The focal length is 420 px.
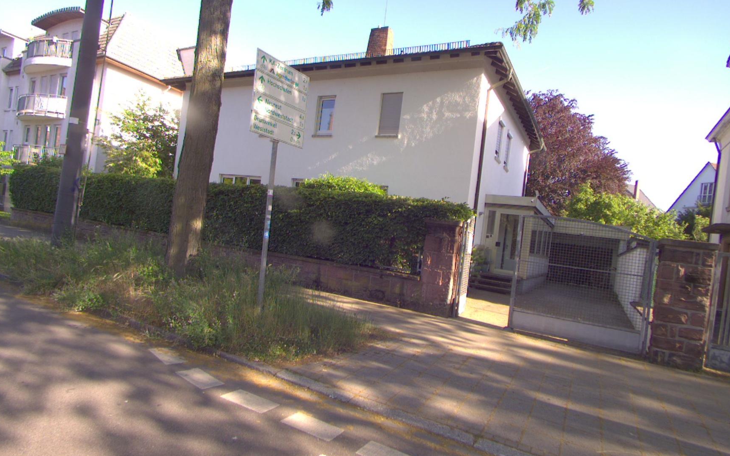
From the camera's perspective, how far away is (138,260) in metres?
7.14

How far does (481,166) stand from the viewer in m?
13.4

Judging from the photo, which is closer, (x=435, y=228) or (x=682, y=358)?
(x=682, y=358)

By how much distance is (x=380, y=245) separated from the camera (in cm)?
862

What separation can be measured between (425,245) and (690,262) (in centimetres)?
412

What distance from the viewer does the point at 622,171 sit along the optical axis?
42399 mm

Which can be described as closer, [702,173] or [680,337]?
[680,337]

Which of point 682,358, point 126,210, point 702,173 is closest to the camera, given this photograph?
point 682,358

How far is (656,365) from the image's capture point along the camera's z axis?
6084mm

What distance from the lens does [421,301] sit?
8003mm

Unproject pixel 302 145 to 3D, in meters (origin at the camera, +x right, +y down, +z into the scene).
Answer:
(-0.89, -1.14, 6.01)

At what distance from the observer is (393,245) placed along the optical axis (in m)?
9.03

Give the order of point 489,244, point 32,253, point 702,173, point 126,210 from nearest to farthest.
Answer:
point 32,253 → point 126,210 → point 489,244 → point 702,173

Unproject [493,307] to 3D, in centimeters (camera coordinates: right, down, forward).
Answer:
(307, 183, 988)

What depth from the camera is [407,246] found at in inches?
325

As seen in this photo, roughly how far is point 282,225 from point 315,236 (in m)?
0.91

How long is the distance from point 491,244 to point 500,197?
5.17 ft

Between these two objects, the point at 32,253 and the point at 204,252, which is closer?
the point at 204,252

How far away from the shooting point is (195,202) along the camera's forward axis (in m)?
6.47

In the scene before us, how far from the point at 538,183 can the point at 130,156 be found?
37.7 m

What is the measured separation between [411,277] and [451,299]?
33.7 inches

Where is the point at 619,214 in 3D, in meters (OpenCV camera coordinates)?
(17.51, -0.91, 28.48)

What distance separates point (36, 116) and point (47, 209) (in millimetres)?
11841
